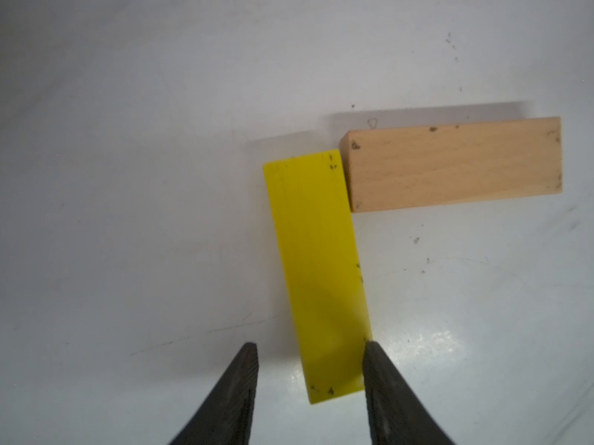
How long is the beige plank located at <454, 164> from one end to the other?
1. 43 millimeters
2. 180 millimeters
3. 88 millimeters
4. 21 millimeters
3
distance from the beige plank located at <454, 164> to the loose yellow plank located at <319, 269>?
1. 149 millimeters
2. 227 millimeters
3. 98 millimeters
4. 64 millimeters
4
